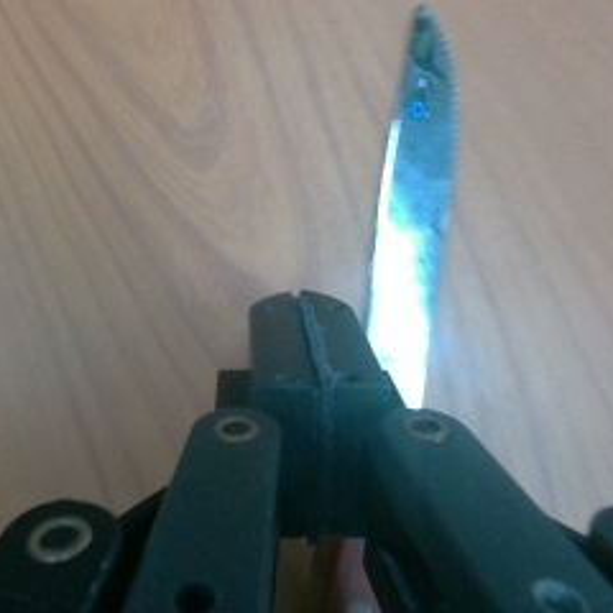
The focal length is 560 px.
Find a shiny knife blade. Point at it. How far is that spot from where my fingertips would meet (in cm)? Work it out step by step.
Where the fingertips would meet: pixel (287, 348), depth ≈ 11.2 cm
Shiny knife blade: pixel (412, 231), depth ≈ 13.0 cm
Ahead = object depth − fingertip depth = 13.0 − 11.2 = 1.8 cm
Right of the fingertips ≈ 3.1 cm
Down from the fingertips ≈ -2.6 cm
Straight-line distance = √(ahead² + right² + down²) = √(1.8² + 3.1² + (-2.6)²) = 4.4 cm
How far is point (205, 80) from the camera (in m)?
0.14
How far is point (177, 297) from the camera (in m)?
0.13
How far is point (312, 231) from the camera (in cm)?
13.3
